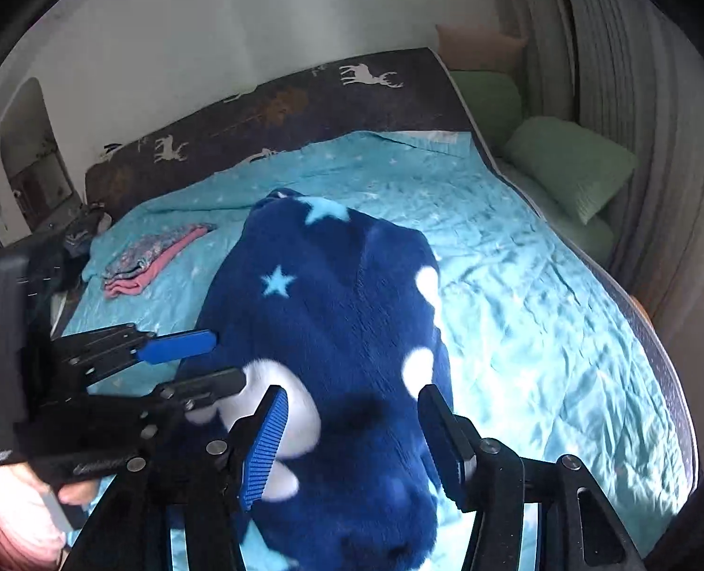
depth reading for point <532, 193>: 27 inches
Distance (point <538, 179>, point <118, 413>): 39 inches
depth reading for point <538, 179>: 28 inches
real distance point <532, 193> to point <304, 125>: 31 inches
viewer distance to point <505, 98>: 36 inches
